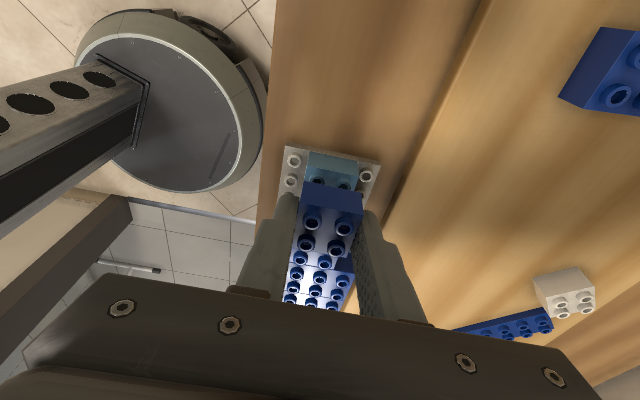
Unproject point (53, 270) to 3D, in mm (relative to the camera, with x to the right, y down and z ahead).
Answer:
(-934, 247, 969)

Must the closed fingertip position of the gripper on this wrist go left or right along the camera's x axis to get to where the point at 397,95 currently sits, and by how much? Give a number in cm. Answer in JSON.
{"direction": "right", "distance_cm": 4.2}

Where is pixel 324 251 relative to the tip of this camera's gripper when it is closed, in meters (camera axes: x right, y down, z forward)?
(0.000, 0.018, -0.003)

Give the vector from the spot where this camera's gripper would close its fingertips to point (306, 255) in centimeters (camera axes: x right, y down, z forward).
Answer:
(-1.2, 2.5, 2.4)

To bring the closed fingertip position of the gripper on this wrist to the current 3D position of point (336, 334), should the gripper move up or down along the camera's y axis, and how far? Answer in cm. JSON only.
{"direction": "down", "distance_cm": 1.9}

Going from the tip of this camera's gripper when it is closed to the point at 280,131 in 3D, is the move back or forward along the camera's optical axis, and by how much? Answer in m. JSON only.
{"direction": "forward", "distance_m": 0.025}

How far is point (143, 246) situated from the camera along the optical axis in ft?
4.95

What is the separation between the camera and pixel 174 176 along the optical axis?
912 mm

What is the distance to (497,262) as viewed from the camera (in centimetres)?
22.1

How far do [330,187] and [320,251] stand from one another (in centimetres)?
3.5

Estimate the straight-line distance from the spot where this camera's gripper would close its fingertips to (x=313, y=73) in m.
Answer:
0.08

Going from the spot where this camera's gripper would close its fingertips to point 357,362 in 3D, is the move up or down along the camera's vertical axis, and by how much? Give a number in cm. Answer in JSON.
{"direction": "down", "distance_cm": 2.2}

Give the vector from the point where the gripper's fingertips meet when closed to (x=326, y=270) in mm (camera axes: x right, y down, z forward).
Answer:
(2, 38, 35)

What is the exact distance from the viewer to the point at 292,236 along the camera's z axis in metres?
0.12

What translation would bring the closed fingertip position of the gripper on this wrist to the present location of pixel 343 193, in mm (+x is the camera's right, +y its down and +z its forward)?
(9, -13, -8)

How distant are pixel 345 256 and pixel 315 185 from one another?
1.66 inches

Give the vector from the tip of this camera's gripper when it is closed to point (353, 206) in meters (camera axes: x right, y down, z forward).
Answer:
(0.014, -0.007, -0.015)

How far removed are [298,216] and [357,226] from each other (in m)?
0.03

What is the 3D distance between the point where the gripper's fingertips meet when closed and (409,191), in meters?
0.07

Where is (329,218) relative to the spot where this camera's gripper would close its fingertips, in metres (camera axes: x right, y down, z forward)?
(0.002, -0.001, -0.017)
